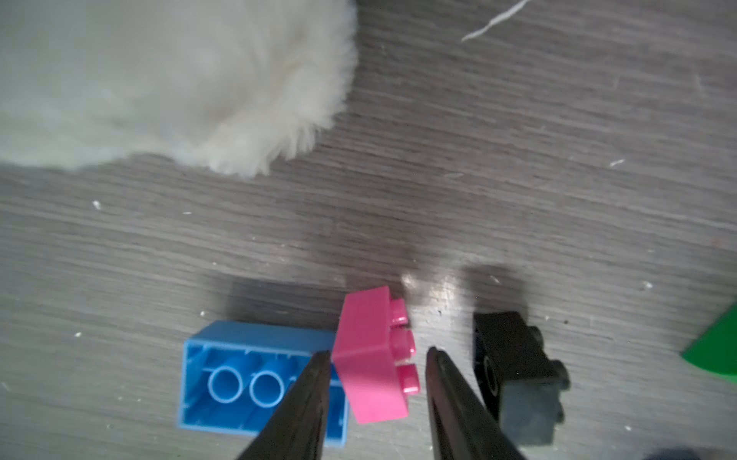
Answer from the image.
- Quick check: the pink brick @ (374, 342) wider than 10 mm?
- yes
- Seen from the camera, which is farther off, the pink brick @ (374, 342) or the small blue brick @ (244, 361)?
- The small blue brick is the farther one.
